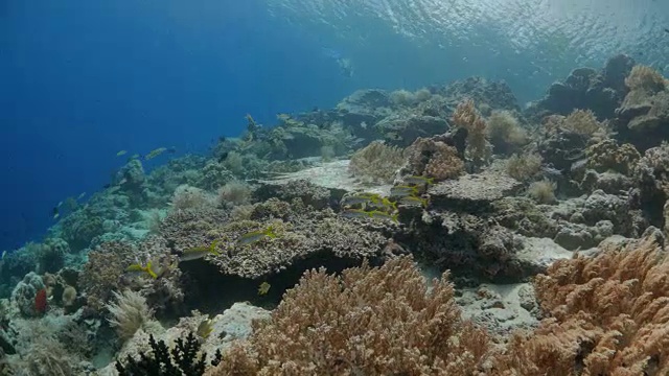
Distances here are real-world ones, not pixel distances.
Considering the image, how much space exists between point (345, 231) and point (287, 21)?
7322 cm

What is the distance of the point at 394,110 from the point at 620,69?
12155 millimetres

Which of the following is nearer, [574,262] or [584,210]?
[574,262]

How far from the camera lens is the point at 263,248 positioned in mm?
6836

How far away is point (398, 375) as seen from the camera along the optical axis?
3178 mm

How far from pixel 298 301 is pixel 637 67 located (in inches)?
627

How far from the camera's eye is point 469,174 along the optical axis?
827 cm

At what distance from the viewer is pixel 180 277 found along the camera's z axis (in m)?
6.97

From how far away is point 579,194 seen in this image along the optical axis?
9898mm

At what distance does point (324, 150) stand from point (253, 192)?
9.54 m

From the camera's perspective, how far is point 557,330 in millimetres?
3375

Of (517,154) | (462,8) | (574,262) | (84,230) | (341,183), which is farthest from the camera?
(462,8)

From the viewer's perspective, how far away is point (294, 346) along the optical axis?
3.45 meters

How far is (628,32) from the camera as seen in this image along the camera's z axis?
43.7 m

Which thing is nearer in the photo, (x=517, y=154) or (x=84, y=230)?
(x=517, y=154)

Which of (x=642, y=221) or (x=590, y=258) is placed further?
(x=642, y=221)

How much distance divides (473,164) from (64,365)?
9.21 metres

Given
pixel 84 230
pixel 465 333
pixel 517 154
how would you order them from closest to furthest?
1. pixel 465 333
2. pixel 517 154
3. pixel 84 230

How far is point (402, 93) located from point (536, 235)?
79.6ft

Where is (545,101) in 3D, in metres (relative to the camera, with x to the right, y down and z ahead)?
(11.15, -4.56, 21.95)

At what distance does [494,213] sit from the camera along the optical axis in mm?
6992

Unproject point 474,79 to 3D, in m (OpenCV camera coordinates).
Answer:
(9.79, -7.59, 29.11)

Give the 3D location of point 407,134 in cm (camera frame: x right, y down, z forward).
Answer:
(270, -200, 1539)
